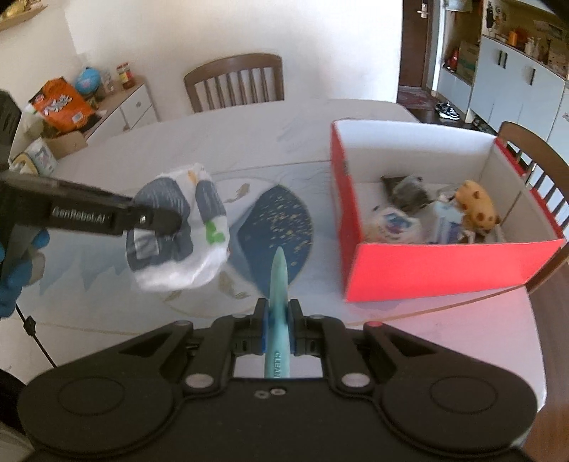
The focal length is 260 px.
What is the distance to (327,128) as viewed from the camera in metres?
0.51

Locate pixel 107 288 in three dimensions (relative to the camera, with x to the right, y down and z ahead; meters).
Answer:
(-0.246, 0.064, 0.323)

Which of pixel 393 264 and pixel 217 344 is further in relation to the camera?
pixel 393 264

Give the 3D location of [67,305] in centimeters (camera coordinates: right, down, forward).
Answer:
(-32.7, 9.6, 31.0)

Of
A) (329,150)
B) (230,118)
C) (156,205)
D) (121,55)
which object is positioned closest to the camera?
(156,205)

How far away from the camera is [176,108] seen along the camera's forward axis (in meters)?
1.16

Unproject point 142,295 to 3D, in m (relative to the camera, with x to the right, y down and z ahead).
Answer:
(-0.176, 0.068, 0.310)

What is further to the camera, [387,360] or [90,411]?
[387,360]

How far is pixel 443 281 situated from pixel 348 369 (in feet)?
0.76

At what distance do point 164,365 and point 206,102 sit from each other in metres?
1.26

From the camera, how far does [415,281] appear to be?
0.24m

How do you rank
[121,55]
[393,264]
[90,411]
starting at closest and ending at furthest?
[90,411]
[393,264]
[121,55]

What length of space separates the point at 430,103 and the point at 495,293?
2672mm

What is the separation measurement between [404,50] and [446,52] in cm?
46.0

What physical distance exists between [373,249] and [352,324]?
10.0 cm

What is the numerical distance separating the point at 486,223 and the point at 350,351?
0.33 meters

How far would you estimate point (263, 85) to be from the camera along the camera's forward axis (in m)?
1.07

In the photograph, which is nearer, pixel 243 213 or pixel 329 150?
pixel 243 213

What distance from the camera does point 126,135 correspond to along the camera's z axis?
0.64 metres

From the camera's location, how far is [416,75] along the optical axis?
2225 millimetres

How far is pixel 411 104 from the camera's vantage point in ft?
6.83

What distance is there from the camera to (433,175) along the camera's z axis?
0.36 meters

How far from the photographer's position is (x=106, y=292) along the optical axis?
0.32m
